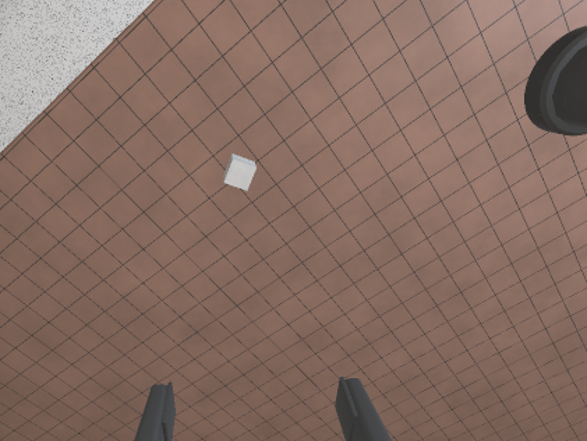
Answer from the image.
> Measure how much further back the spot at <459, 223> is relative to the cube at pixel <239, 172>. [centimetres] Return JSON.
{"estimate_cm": 9.5}
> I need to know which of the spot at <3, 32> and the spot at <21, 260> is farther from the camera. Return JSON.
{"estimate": "spot at <3, 32>"}
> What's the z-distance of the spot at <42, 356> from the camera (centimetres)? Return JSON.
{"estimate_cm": 37.8}
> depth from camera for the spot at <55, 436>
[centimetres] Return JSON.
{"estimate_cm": 43.3}
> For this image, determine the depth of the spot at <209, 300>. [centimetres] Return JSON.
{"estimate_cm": 38.8}
